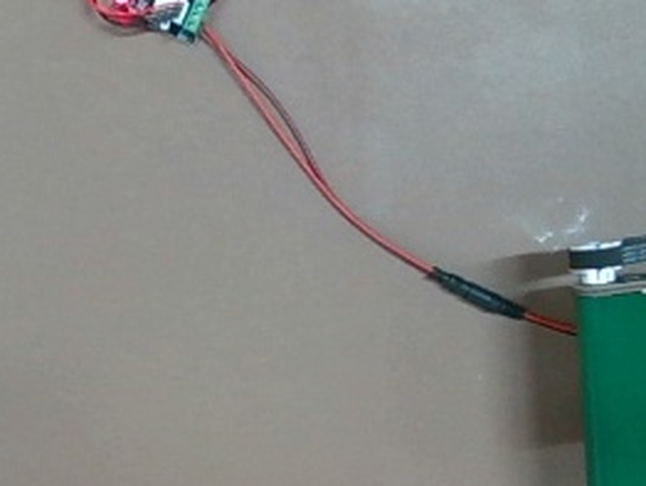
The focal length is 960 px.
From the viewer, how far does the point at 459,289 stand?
0.57m

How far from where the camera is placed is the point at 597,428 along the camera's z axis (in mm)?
522

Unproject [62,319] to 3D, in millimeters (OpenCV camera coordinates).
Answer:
(-152, 44, 544)

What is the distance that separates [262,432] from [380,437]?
0.235 ft

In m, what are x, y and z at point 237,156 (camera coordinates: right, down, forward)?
(-0.049, -0.048, 0.552)

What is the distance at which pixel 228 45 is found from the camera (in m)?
0.55

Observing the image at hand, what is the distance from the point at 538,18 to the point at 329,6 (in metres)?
0.12

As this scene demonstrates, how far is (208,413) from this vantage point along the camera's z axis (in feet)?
1.83

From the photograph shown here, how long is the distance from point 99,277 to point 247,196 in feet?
0.32

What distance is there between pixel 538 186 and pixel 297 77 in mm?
153

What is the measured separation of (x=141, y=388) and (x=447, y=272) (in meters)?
0.19

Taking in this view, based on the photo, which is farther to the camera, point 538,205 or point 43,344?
point 538,205

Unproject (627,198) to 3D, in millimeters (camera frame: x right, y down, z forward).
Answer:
(174, -24, 585)

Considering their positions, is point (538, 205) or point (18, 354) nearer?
point (18, 354)

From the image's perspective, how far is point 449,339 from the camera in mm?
576

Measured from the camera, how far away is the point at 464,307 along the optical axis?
57.6cm

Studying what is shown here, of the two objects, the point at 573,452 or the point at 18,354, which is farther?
the point at 573,452

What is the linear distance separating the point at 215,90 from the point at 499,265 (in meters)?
0.19

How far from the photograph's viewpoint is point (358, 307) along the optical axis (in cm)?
56.7

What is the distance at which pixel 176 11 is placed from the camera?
0.53 metres

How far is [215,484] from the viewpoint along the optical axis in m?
0.56
